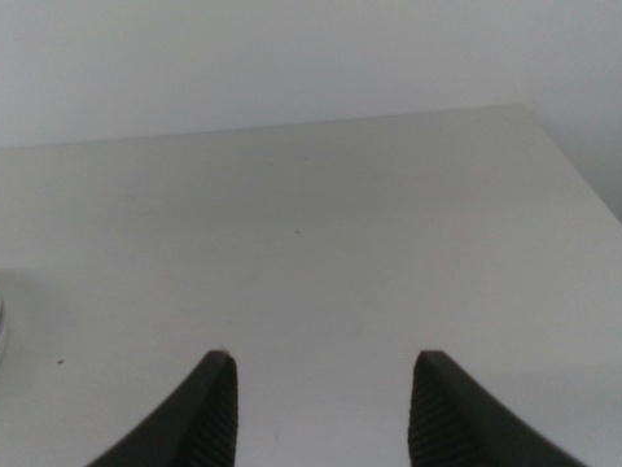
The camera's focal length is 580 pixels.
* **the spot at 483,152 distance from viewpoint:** 53 centimetres
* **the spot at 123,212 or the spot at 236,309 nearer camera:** The spot at 236,309
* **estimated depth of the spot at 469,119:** 60 centimetres
